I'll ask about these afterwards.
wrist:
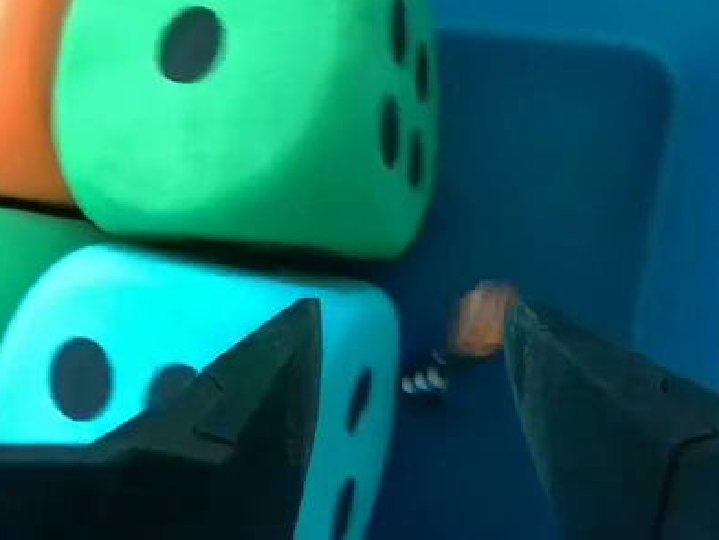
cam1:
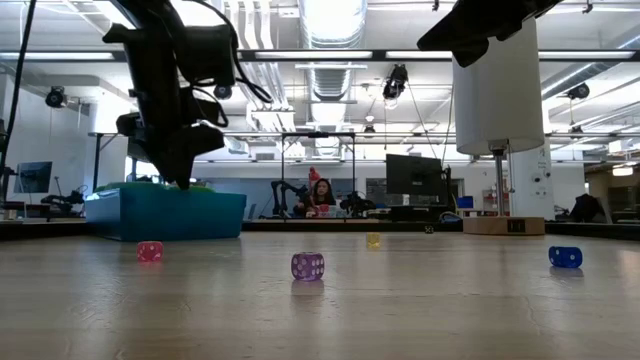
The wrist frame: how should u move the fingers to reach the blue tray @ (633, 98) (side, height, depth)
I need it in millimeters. 70 millimeters right, 28 millimeters up and 80 millimeters forward.
